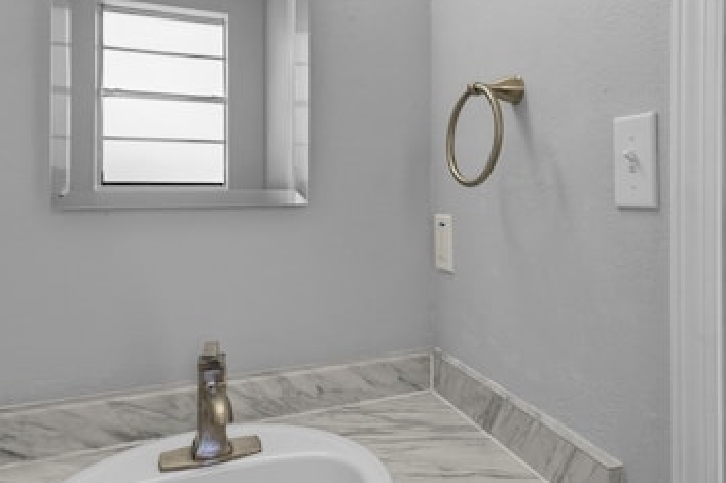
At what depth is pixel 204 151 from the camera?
1.05 m

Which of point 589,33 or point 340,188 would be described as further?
point 340,188

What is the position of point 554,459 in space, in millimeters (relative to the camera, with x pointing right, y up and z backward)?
(273, -304, -822)

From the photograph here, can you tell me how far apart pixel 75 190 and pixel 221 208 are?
0.74 ft

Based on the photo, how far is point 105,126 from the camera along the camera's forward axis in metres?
1.00

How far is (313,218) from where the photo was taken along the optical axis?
1127 millimetres

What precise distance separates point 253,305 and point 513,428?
502 millimetres

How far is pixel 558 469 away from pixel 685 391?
282 mm

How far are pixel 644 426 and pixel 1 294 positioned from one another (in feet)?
3.10

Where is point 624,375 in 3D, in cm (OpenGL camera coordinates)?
(32, -16, -69)

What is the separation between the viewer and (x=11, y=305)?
3.22ft

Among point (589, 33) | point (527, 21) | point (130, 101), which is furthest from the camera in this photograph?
point (130, 101)

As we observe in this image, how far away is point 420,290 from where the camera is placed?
1.20 metres

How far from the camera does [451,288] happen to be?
1.13m

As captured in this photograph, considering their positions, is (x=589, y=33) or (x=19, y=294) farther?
(x=19, y=294)

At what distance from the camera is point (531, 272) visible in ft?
2.84

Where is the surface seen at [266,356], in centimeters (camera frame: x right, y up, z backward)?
(-17, -21, -112)

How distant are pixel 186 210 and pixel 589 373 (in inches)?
28.1

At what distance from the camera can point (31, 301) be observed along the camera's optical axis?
3.25 ft

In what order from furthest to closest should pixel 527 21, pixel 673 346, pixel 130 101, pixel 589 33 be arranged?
pixel 130 101 > pixel 527 21 > pixel 589 33 > pixel 673 346

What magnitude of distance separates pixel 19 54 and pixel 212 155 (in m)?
0.32

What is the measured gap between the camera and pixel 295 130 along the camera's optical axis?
1.09 m
